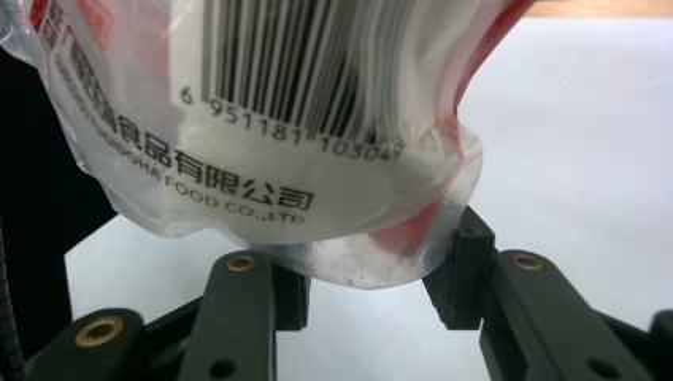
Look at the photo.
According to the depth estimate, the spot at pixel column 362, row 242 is 7 cm from the camera.
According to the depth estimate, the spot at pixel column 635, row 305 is 15 cm from the camera.
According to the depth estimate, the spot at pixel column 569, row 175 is 21 cm from the camera.
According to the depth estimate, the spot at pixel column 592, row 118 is 23 cm from the camera.
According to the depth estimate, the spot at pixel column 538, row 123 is 25 cm from the camera.
